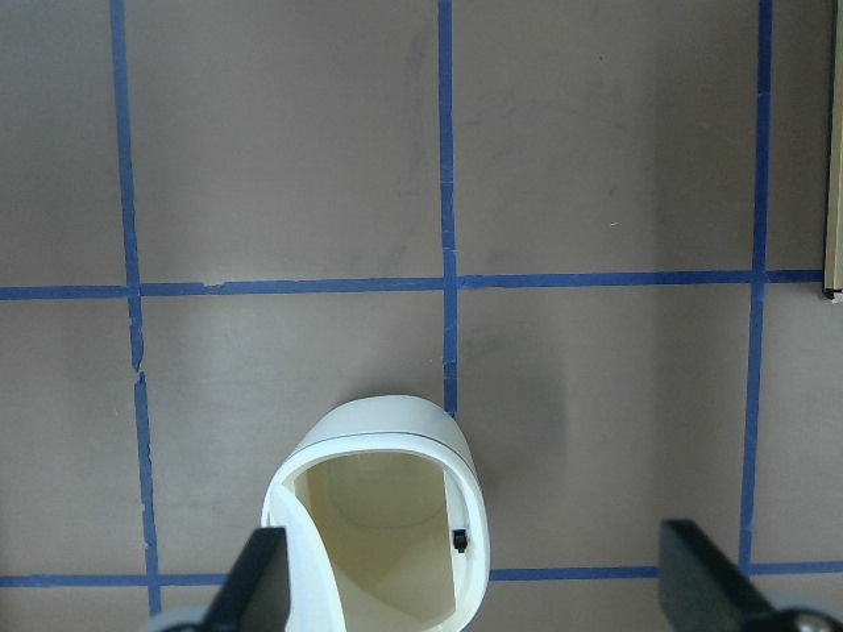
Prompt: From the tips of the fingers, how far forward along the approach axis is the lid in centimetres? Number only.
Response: 17.6

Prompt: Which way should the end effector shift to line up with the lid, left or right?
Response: left

